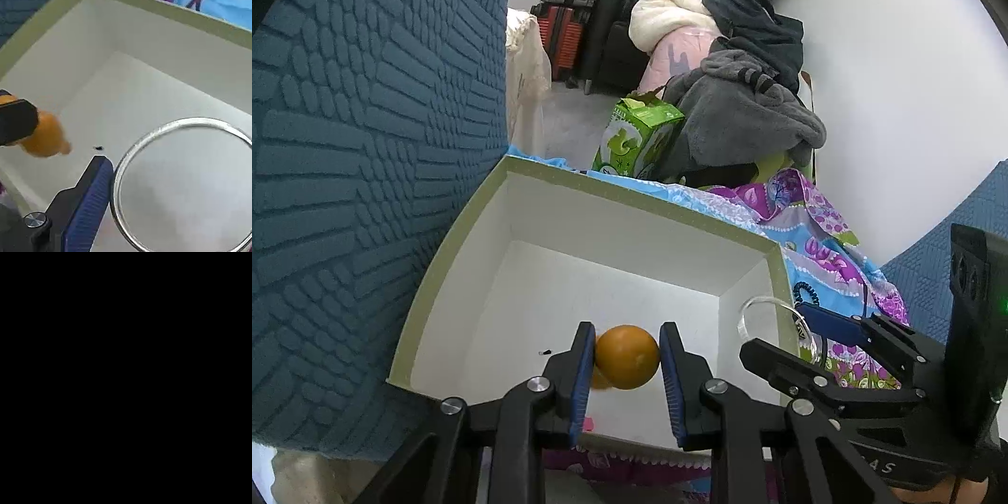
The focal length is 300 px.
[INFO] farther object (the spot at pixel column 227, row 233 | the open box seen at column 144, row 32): open box seen at column 144, row 32
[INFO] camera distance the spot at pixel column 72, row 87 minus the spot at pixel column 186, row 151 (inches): 2.7
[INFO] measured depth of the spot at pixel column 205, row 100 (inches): 10.6
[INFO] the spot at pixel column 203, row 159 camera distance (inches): 9.7
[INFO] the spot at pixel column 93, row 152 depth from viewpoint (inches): 11.4
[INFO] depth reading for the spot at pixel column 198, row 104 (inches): 10.7
